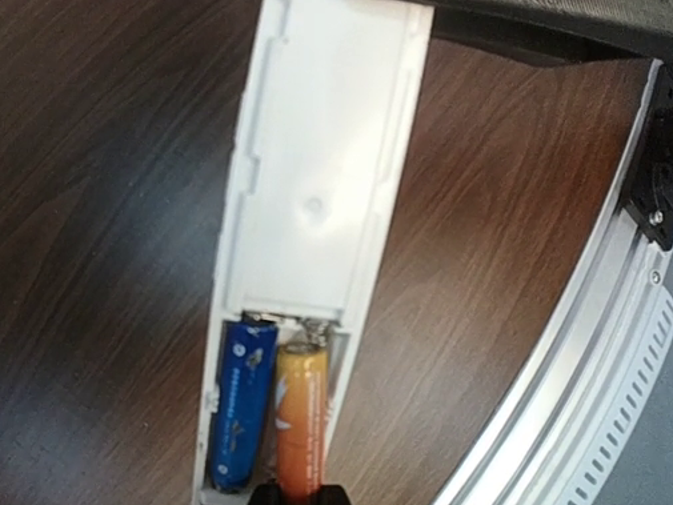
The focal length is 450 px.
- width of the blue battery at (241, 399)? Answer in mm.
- 10 mm
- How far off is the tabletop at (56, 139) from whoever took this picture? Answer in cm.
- 22.2 cm
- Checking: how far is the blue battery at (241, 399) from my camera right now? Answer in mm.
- 85 mm
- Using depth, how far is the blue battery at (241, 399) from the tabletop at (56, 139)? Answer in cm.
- 21.0 cm
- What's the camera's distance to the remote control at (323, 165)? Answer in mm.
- 73 mm
